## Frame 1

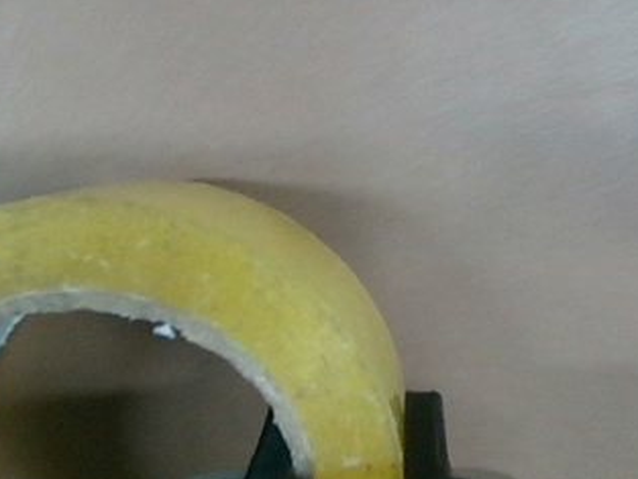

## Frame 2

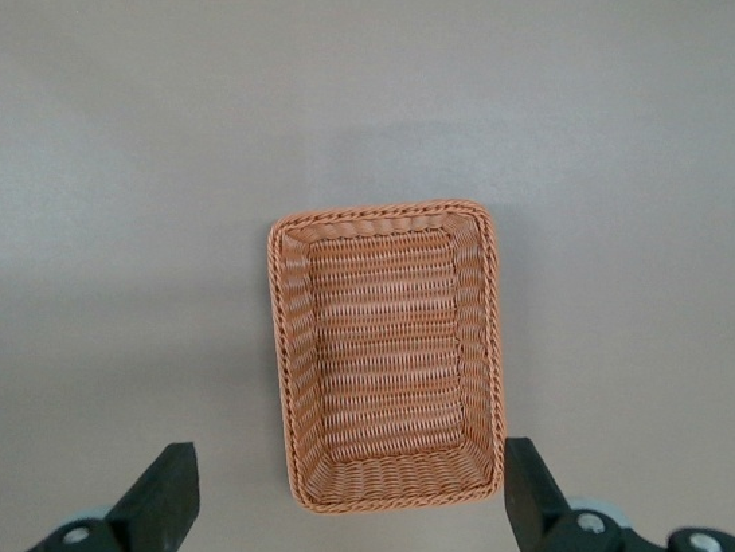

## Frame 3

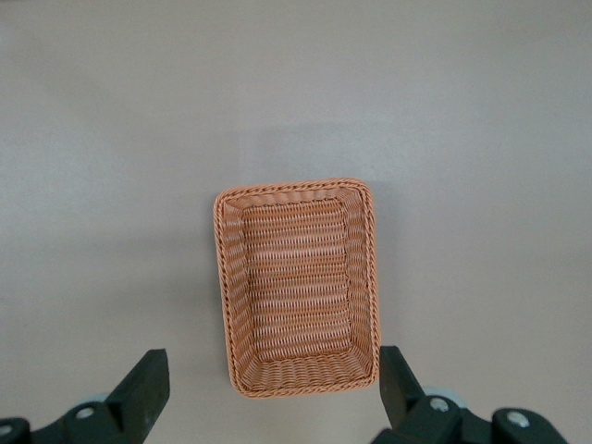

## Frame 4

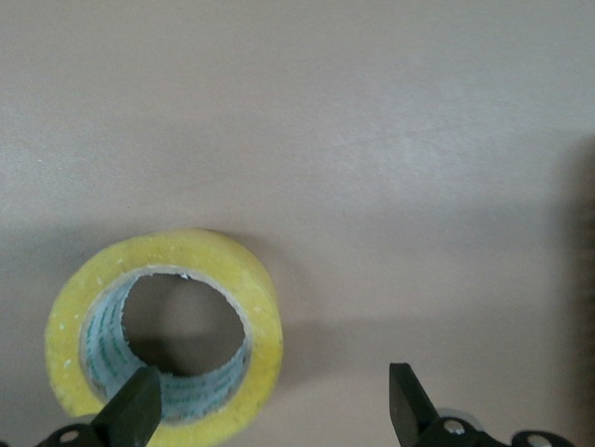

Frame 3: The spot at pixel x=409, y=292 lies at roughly 62 centimetres from the camera.
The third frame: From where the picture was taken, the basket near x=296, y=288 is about 61 centimetres away.
